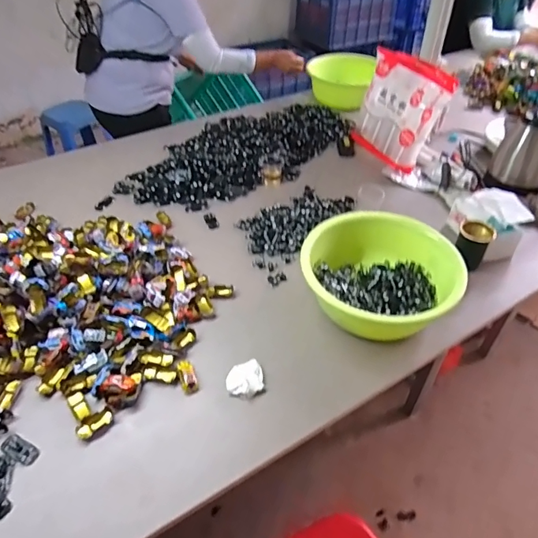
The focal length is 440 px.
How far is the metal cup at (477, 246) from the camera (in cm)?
103.5
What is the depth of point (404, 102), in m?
1.29
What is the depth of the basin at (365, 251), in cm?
93.1
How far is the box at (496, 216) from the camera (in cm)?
108.9
